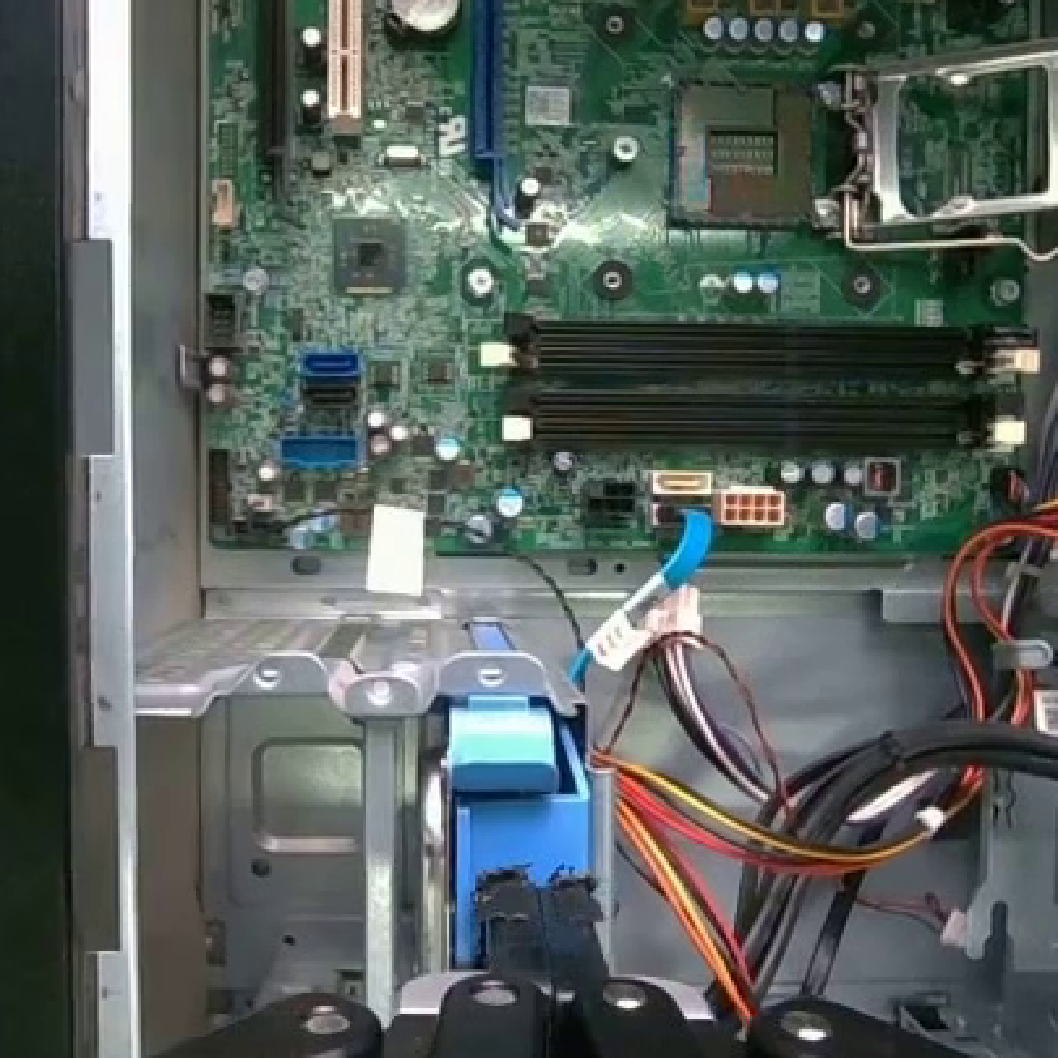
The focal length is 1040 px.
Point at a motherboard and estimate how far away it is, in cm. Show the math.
Pixel: (542, 293)
Edges: (207, 232), (988, 232)
Span in the image = 988 − 207 = 781 px
Physical span ≈ 22.9 cm
Depth = focal length × physical span ÷ span in the image = 1040 × 22.9 ÷ 781 = 30.5 cm
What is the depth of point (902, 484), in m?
0.311
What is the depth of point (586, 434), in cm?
30.4
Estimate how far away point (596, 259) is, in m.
0.308
